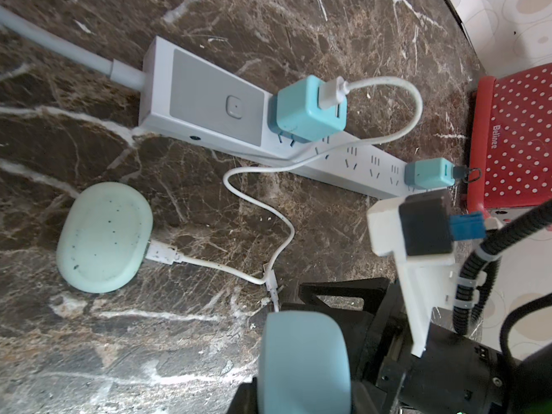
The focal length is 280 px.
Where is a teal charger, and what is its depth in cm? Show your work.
Pixel: (310, 122)
Opposite edges: (276, 106), (346, 109)
Span in the image = sqrt((346 - 276)^2 + (109 - 106)^2) = 70 px
Real span: about 5.0 cm
Distance from the camera = focal length * real span / span in the image = 280 * 5.0 / 70 = 20.0 cm
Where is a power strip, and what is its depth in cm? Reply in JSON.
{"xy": [201, 106], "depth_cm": 17.8}
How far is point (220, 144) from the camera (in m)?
0.200
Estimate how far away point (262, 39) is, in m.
0.243
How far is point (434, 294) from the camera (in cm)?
18.0
